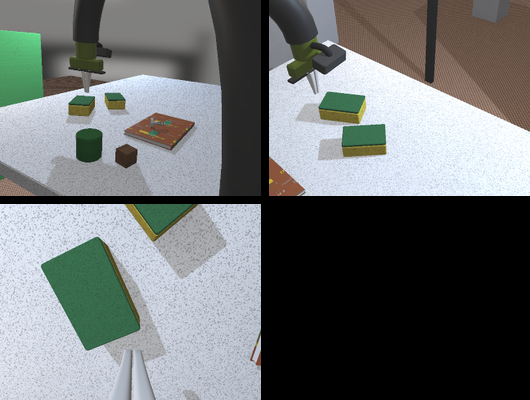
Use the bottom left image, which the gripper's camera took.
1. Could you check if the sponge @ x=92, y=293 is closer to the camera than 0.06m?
Nope
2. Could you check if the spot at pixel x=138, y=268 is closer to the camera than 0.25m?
Yep
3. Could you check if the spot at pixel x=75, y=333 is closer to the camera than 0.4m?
Yep
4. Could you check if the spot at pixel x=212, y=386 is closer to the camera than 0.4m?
Yep
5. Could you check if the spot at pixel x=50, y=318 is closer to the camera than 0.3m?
Yep
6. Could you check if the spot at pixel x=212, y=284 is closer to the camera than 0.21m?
Yep
